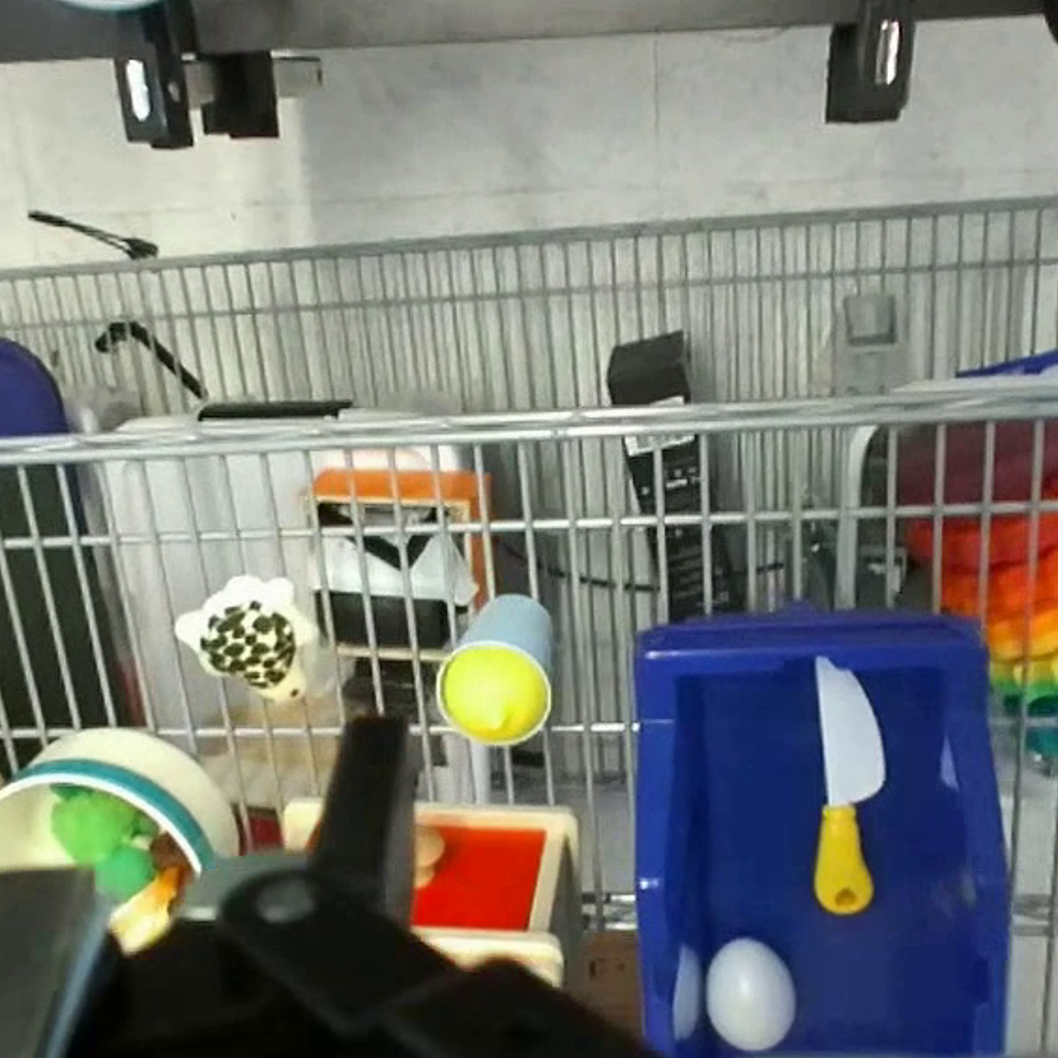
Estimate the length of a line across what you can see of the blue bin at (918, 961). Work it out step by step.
Real span ≈ 13.9 cm
Opposite edges: (635, 849), (1004, 828)
Apparent span = √((1004 − 635)² + (849 − 828)²) = 370 px
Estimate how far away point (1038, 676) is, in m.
0.99
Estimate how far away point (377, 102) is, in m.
1.24
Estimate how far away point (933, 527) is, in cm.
98.0
